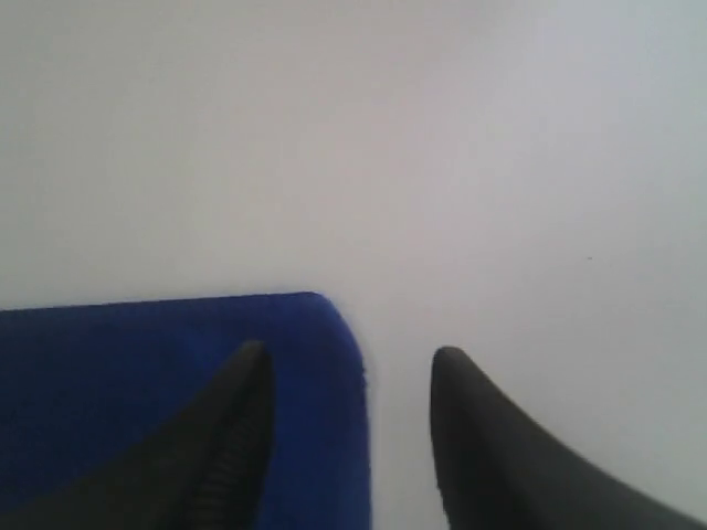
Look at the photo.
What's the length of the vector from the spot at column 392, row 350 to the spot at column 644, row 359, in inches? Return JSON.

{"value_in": 3.9}

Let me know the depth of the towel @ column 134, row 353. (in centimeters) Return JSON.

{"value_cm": 18.1}

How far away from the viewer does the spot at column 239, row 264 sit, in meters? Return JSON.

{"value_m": 0.200}

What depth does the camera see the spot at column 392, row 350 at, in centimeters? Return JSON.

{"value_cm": 19.7}

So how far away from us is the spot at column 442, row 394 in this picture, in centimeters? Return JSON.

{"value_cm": 10.6}

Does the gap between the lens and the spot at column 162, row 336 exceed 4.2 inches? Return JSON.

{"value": true}

